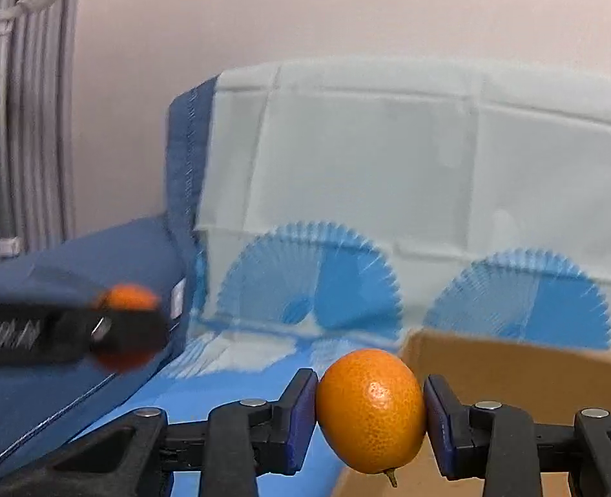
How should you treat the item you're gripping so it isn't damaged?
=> Hold it gently without squeezing hard.
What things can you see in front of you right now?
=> I can see an orange fruit in my gripper, another blurry orange object by a dark arm, a cardboard box, a blue sofa, a white and blue cover with fan patterns, and a striped curtain.
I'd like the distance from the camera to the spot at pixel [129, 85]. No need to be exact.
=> Approximately 0.97 meters
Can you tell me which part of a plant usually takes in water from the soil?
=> The roots.
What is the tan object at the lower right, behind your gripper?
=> An open cardboard box.
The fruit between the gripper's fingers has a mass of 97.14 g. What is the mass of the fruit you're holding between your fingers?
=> 97.14 g
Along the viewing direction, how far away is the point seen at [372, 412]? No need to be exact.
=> Approximately 0.12 meters
